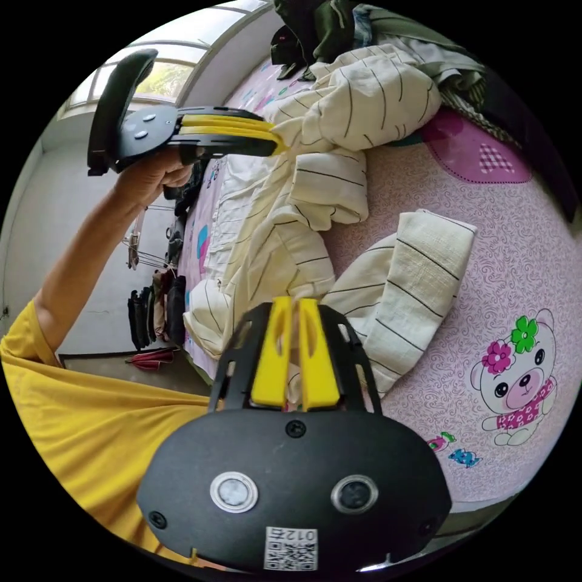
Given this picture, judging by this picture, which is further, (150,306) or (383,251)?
(150,306)

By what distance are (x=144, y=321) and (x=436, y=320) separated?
136.3cm

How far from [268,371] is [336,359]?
3.1 cm

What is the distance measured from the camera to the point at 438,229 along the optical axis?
0.08m

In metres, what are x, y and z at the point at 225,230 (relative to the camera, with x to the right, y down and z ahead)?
(-0.150, -0.150, 0.346)

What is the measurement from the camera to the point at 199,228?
0.56 metres

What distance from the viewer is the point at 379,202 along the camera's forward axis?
0.440ft

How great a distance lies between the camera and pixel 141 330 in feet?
2.85

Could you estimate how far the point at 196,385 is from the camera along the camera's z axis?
1.50m

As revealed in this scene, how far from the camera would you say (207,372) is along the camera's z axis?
18.30 inches

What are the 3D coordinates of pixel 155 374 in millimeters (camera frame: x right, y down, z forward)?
(-1314, 741, 1207)

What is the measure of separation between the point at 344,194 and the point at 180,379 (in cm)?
195.2

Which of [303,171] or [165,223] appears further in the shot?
[165,223]

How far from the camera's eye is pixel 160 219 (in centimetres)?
124.7

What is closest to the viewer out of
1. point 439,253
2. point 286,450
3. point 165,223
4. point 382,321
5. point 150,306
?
point 286,450

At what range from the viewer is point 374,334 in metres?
0.11

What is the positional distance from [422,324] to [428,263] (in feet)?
0.13

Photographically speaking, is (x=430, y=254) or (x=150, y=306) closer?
(x=430, y=254)

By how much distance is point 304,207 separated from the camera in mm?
139

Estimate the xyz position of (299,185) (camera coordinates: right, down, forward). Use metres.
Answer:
(0.006, -0.093, 0.124)

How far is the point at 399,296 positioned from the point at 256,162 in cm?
36.2

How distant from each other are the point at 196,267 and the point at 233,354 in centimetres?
59.7

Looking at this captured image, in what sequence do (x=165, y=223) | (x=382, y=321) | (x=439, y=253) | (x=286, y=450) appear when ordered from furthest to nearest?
1. (x=165, y=223)
2. (x=382, y=321)
3. (x=439, y=253)
4. (x=286, y=450)
